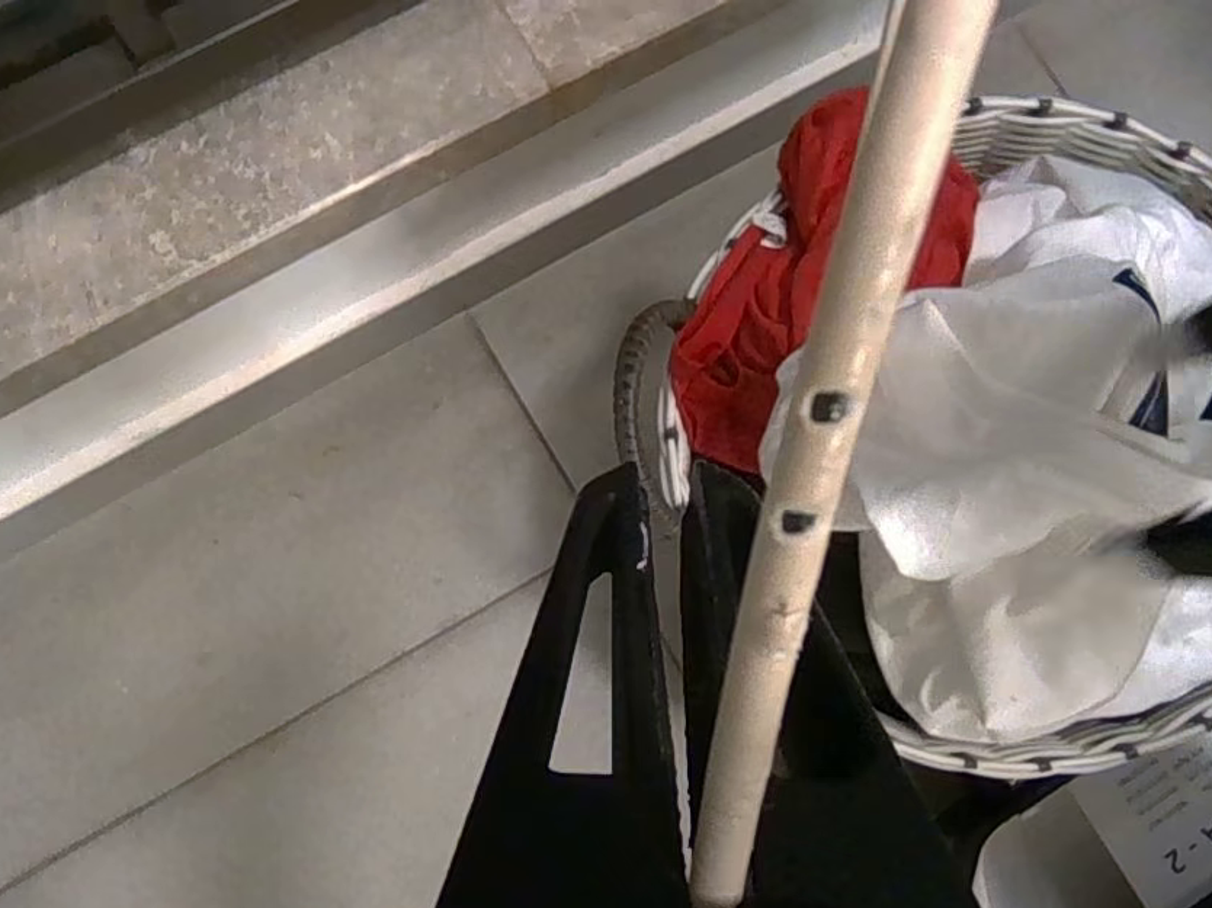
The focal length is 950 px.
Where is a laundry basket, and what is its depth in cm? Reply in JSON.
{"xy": [1015, 127], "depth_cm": 52.1}
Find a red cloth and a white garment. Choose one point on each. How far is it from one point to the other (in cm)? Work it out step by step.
Red cloth: at (743, 334), depth ≈ 49.2 cm
White garment: at (1039, 632), depth ≈ 41.9 cm
Offset in the image plane ≈ 18.9 cm
Depth offset = 49.2 - 41.9 = 7.3 cm
Total distance = sqrt(offset in the image plane^2 + depth offset^2) = sqrt(18.9^2 + 7.3^2) = 20.3 cm
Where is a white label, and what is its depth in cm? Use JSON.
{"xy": [1182, 814], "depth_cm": 54.8}
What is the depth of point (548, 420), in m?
0.833
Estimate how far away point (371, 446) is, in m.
0.822
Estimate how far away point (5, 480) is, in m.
0.716
